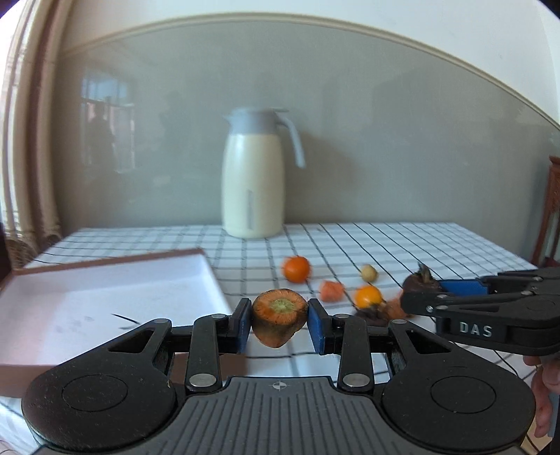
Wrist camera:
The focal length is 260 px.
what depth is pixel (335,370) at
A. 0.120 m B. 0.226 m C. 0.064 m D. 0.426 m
B. 0.226 m
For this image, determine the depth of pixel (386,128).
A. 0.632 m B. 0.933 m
A. 0.632 m
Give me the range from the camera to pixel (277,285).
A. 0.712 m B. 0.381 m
B. 0.381 m
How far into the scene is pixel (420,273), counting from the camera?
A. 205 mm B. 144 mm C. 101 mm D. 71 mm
A. 205 mm
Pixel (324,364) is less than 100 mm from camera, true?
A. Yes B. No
B. No
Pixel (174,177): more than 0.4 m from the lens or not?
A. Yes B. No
A. Yes
